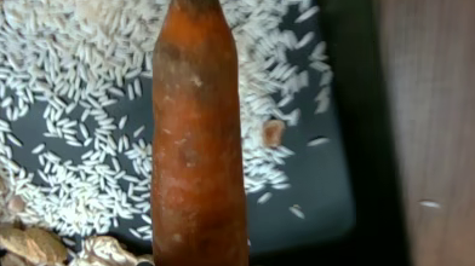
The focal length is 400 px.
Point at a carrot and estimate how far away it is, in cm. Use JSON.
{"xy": [199, 212], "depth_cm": 7.8}
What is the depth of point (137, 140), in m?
0.157
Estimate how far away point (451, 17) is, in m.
0.128
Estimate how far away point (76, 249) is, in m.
0.185
